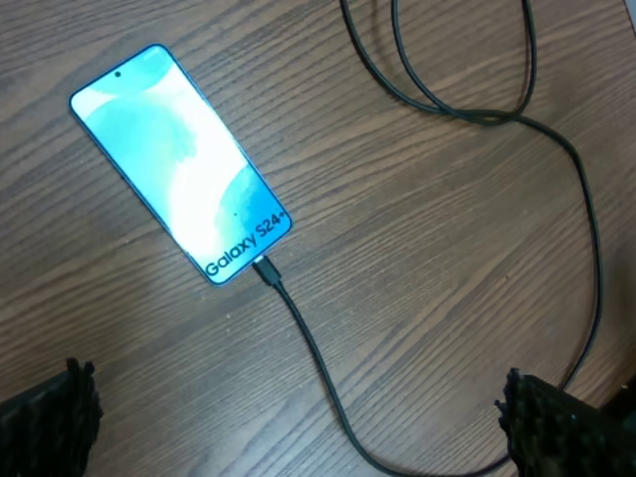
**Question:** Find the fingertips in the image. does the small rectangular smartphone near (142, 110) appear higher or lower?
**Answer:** higher

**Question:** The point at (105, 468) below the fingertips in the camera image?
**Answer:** yes

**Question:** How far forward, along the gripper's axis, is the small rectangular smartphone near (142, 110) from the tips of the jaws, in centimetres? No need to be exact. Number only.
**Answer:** 22

